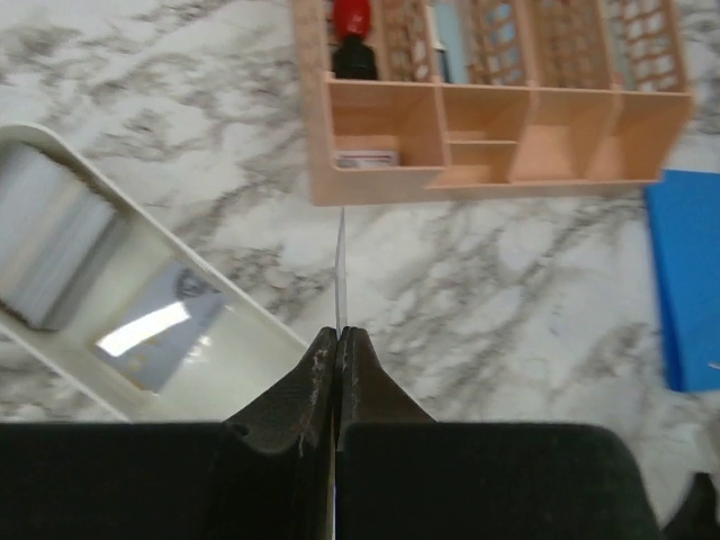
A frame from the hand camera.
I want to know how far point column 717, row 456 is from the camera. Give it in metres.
approx. 0.260 m
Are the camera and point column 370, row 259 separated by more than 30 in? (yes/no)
no
